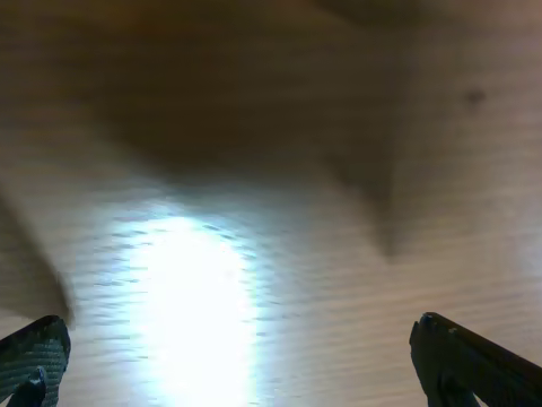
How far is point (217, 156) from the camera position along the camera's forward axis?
0.09 metres

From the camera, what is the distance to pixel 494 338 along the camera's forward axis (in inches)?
5.81

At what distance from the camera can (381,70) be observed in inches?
3.54

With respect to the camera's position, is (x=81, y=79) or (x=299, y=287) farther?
(x=299, y=287)

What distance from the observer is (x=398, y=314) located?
12.8 cm

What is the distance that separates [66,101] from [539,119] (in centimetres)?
12.3

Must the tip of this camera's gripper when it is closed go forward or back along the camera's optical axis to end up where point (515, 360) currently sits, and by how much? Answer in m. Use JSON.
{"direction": "back", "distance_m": 0.022}

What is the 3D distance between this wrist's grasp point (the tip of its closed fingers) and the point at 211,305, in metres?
0.01

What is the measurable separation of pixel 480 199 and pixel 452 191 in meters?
0.01

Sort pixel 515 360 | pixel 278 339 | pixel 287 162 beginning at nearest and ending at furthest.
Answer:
pixel 515 360 → pixel 287 162 → pixel 278 339

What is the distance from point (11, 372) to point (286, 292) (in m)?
0.07

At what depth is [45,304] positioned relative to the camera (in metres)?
0.09

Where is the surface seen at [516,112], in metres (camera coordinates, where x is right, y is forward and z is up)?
(0.067, 0.105, 0.025)

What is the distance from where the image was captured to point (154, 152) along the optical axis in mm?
84

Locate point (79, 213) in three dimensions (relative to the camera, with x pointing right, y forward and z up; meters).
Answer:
(-0.046, 0.085, -0.002)

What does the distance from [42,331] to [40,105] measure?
51mm

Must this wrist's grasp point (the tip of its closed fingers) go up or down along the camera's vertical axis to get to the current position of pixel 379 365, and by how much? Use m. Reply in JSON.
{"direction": "down", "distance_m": 0.026}

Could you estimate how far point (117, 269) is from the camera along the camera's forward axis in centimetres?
9.4

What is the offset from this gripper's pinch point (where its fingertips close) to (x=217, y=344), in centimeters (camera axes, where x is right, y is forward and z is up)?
(-0.8, 1.8, -1.0)

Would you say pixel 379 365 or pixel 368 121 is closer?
pixel 368 121

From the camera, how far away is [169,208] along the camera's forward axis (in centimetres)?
9.0

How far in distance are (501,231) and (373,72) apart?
7.2 cm

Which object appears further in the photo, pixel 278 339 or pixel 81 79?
pixel 278 339

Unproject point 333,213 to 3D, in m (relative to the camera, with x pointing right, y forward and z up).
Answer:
(0.017, 0.104, -0.003)

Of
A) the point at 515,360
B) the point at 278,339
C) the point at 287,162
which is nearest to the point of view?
the point at 515,360

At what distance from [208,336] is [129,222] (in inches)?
1.77

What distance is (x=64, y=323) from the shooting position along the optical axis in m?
0.10
